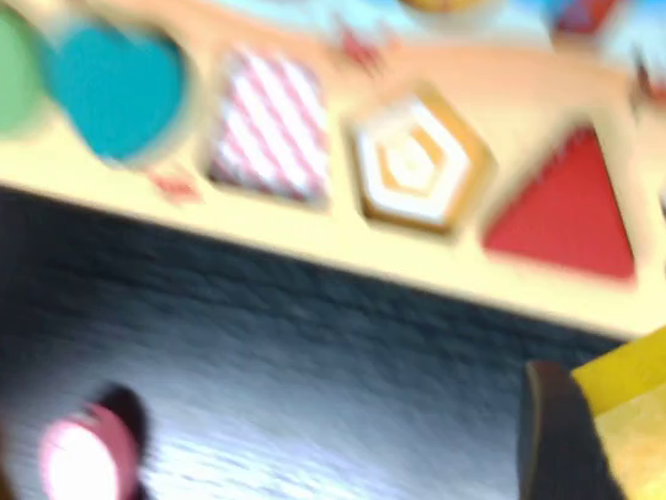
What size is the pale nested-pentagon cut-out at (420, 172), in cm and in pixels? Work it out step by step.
Actual size ≈ 3.6 cm
Endpoints: (382, 108), (453, 227)
Size in pixels = √((453 - 382)² + (227 - 108)²) = 139 px
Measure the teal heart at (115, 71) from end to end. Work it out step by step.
Actual size ≈ 3.6 cm
Endpoints: (82, 25), (162, 136)
Size in pixels = √((162 - 82)² + (136 - 25)²) = 137 px
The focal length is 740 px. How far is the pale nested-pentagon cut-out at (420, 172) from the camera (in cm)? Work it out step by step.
Distance from the camera = focal length × actual size / size in pixels = 740 × 3.6 / 139 = 19.2 cm
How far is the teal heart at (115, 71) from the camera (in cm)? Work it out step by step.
Distance from the camera = focal length × actual size / size in pixels = 740 × 3.6 / 137 = 19.4 cm
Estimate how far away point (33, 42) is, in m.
0.20
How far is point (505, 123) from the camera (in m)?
0.18
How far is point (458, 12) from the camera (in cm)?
17.8
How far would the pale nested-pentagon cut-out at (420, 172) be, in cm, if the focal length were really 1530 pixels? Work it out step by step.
Distance from the camera = focal length × actual size / size in pixels = 1530 × 3.6 / 139 = 39.6 cm
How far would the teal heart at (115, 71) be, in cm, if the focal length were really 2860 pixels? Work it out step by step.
Distance from the camera = focal length × actual size / size in pixels = 2860 × 3.6 / 137 = 75.2 cm
